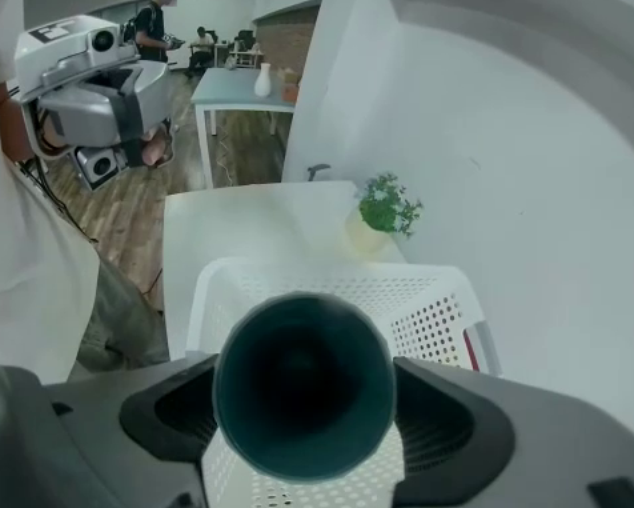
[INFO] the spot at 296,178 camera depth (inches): 49.0
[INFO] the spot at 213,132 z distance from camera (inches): 84.7
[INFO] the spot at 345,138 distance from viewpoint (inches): 37.5
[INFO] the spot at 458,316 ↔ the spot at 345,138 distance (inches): 38.0
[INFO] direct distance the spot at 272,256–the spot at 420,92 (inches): 29.4
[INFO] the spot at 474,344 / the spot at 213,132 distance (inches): 115.6
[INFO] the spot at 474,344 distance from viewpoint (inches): 10.2
